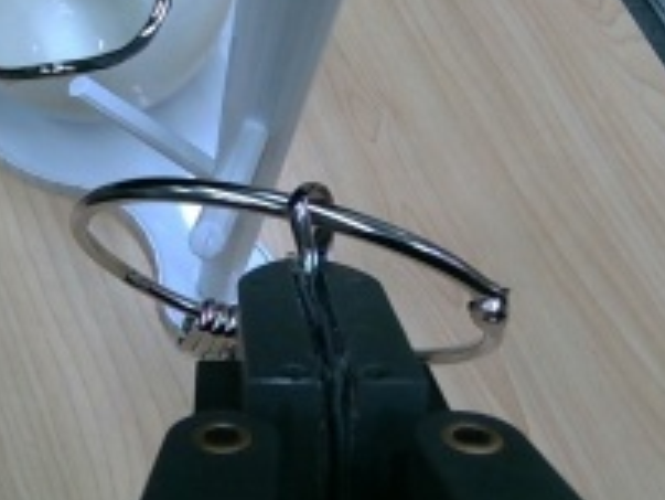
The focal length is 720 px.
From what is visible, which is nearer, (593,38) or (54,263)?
(54,263)

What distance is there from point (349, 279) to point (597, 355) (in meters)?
0.303

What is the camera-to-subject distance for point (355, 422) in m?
0.080

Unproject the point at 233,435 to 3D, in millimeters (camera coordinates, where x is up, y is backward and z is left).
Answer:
(-19, -73, 10)

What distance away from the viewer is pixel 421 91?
0.414 metres

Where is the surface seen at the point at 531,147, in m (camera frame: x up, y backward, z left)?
(0.056, -0.416, -0.108)

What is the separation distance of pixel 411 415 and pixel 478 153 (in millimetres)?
341

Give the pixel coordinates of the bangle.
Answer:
(368, 226)

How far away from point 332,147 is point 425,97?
0.206ft

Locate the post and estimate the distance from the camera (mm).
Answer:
(286, 28), 136 mm

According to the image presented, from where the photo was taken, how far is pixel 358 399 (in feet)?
0.263

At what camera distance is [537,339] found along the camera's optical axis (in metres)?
0.381

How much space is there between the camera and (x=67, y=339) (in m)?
0.330

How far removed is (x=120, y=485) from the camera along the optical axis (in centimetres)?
31.4

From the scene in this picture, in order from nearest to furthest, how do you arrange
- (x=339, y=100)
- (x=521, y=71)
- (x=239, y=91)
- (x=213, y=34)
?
(x=239, y=91) < (x=213, y=34) < (x=339, y=100) < (x=521, y=71)

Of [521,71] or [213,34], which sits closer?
[213,34]

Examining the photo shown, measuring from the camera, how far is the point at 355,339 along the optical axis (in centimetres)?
9.0

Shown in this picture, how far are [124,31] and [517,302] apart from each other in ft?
0.806

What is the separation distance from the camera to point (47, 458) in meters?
0.311
